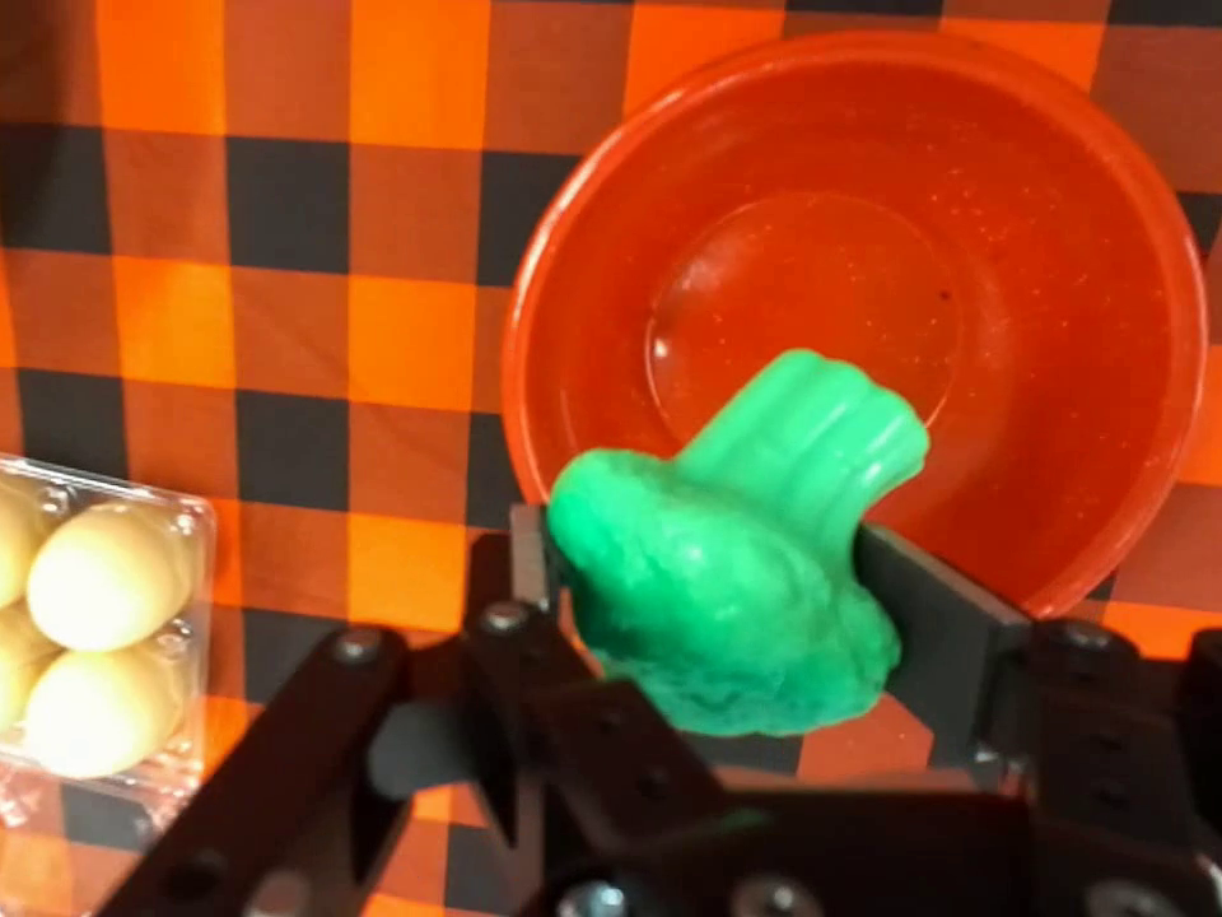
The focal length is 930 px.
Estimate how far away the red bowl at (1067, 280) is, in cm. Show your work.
Real span ≈ 15.5 cm
Edges: (542, 221), (1203, 372)
Span in pixels = sqrt((1203 - 542)^2 + (372 - 221)^2) = 678 px
Depth = focal length * real span / span in pixels = 930 * 15.5 / 678 = 21.3 cm
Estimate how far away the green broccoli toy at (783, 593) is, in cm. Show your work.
Real span ≈ 4.8 cm
Edges: (702, 431), (846, 719)
Span in pixels = sqrt((846 - 702)^2 + (719 - 431)^2) = 322 px
Depth = focal length * real span / span in pixels = 930 * 4.8 / 322 = 13.9 cm
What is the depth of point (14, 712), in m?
0.313
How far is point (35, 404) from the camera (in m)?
0.332
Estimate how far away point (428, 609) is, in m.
0.331
